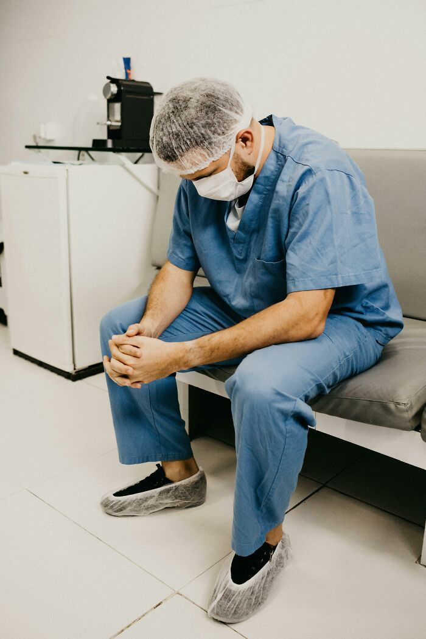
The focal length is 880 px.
I want to know how far the short sleeve seen at (331, 233) is from the camera.
Answer:
Roughly 6.4 feet.
how wide would u say the short sleeve seen at (331, 233) is
Answer:
My estimate is 0.6 feet.
Identify the one closer to the camera: the blue scrub pants or the white shoe cover seen at (157, 498).
Answer:
That would be the blue scrub pants.
Tell me the width of the hair net in the real world.
Answer:
My estimate is 0.8 feet.
Please tell me how long the white surgical mask is.
Answer:
It's 0.6 feet long.
distance the white shoe cover seen at (157, 498) and the short sleeve seen at (331, 233)
Answer:
Somewhere around 2.7 feet.
